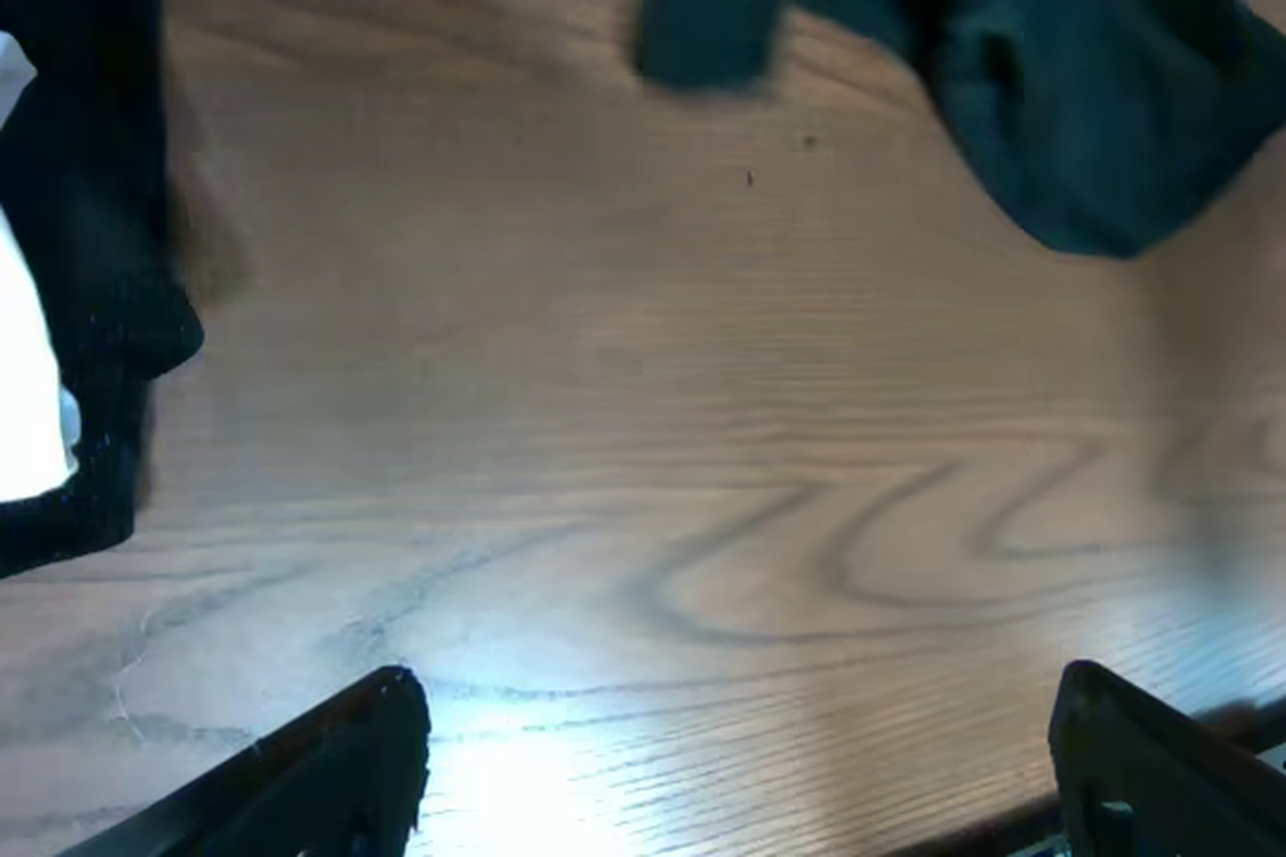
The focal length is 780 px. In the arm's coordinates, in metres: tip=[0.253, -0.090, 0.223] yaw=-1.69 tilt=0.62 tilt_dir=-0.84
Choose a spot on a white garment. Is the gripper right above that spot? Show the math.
White garment: pixel (13, 396)
Going straight down, the gripper lands at: (471, 508)
Offset right in the picture ≈ -0.116 m
Offset up in the picture ≈ 0.040 m
Picture right, in the arm's axes = (cos(yaw), sin(yaw)) = (cos(-1.69), sin(-1.69)) = (-0.119, -0.993)
Picture up, in the arm's axes = (-sin(yaw), cos(yaw)) = (0.993, -0.119)
Move = offset right * picture right + offset up * picture up = -0.116 * (-0.119, -0.993) + 0.040 * (0.993, -0.119) = (0.054, 0.110) m
Goal = tip + move = (0.253, -0.090) + (0.054, 0.110) = (0.307, 0.020) m
Distance to move = sqrt(0.054^2 + 0.110^2) = 0.123 m
Lined up (within 0.02 m)? 0.123 >= 0.02, so no
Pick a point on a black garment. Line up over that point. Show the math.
Black garment: pixel (1113, 98)
Going straight down, the gripper lands at: (471, 508)
Offset right in the picture ≈ 0.329 m
Offset up in the picture ≈ 0.213 m
Picture right, in the arm's axes = (cos(yaw), sin(yaw)) = (cos(-1.69), sin(-1.69)) = (-0.119, -0.993)
Picture up, in the arm's axes = (-sin(yaw), cos(yaw)) = (0.993, -0.119)
Move = offset right * picture right + offset up * picture up = 0.329 * (-0.119, -0.993) + 0.213 * (0.993, -0.119) = (0.172, -0.352) m
Goal = tip + move = (0.253, -0.090) + (0.172, -0.352) = (0.425, -0.442) m
Distance to move = sqrt(0.172^2 + (-0.352)^2) = 0.392 m
Lined up before the move (within 0.02 m)? 0.392 >= 0.02, so no
